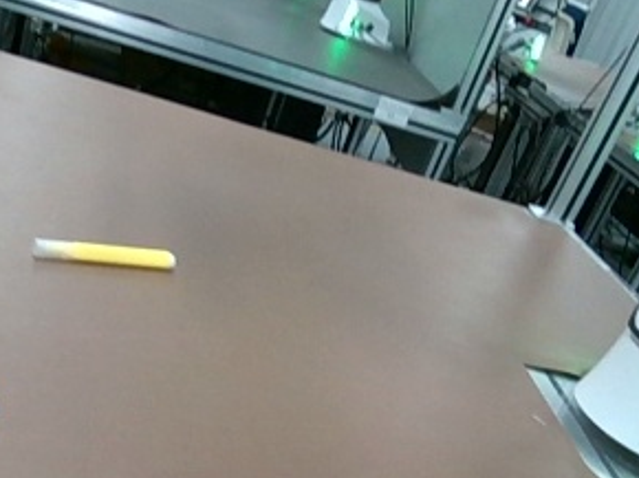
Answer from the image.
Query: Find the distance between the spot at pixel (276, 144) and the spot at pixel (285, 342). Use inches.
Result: 25 inches
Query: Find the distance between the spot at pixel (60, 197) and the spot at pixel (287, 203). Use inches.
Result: 13 inches
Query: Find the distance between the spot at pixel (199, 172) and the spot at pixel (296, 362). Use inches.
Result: 17 inches
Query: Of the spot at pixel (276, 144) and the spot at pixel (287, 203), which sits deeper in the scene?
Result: the spot at pixel (276, 144)
